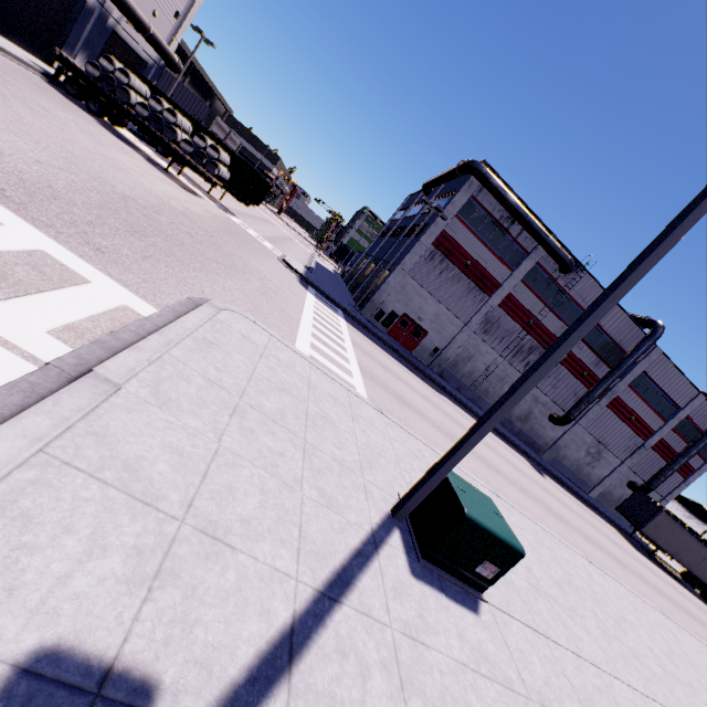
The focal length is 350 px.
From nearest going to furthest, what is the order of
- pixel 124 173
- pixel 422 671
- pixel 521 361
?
pixel 422 671, pixel 124 173, pixel 521 361

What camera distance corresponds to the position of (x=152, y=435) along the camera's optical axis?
12.2 ft

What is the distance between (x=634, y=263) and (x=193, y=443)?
6.16 meters

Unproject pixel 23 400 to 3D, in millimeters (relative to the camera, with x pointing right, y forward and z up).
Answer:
(-3059, 3279, -436)

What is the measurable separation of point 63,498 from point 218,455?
63.5 inches

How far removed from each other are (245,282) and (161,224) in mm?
3116

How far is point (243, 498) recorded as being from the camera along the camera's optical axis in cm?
386

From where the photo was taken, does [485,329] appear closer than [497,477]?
No

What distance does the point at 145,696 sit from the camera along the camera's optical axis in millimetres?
2078

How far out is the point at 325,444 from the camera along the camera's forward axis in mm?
6191

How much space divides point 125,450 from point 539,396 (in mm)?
36667

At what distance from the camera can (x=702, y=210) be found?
459cm

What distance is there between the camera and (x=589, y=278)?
3069cm

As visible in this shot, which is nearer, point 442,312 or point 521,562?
point 521,562

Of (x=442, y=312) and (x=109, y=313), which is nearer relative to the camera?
(x=109, y=313)

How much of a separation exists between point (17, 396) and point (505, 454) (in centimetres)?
2347

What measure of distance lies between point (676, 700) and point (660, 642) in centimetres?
367

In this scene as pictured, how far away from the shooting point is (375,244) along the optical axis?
159 ft

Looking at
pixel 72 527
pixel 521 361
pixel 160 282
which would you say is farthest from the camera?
pixel 521 361

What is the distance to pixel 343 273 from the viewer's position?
192 ft

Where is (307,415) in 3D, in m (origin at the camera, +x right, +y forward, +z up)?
(-0.86, 6.64, -1.17)

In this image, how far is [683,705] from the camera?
768 centimetres

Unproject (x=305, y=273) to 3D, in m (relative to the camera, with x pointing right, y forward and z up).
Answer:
(-3.49, 25.67, 5.82)
